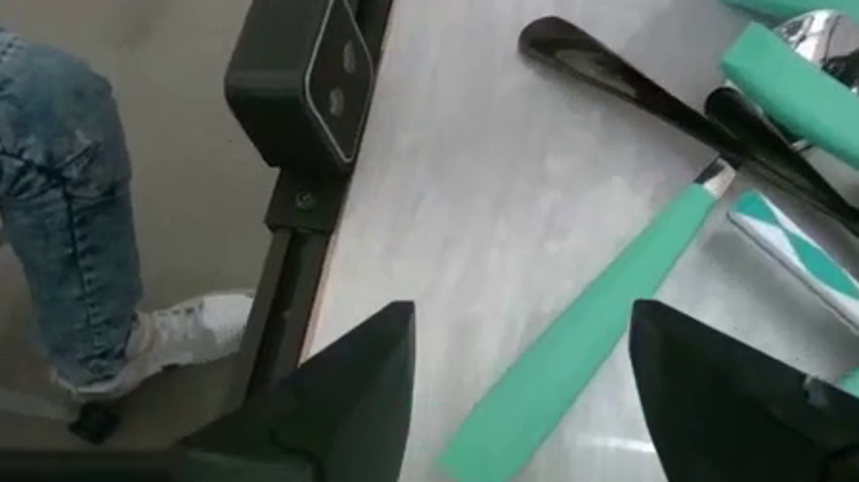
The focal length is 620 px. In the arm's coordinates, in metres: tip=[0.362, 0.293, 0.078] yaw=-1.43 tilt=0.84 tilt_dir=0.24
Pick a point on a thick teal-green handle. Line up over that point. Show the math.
Thick teal-green handle: pixel (511, 421)
Where the gripper would land: (528, 393)
Gap right in the image ≈ -0.004 m
Gap up in the image ≈ -0.007 m
Image right, in the arm's axes = (cos(yaw), sin(yaw)) = (cos(-1.43), sin(-1.43)) = (0.140, -0.990)
Image up, in the arm's axes = (-sin(yaw), cos(yaw)) = (0.990, 0.140)
Move = gap right * image right + gap up * image up = -0.004 * (0.140, -0.990) + (-0.007) * (0.990, 0.140) = (-0.007, 0.003) m
Goal = tip + move = (0.362, 0.293) + (-0.007, 0.003) = (0.355, 0.296) m
Distance to move = sqrt((-0.007)^2 + 0.003^2) = 0.008 m
Lined up to begin with (within 0.02 m)? 0.008 < 0.02, so yes
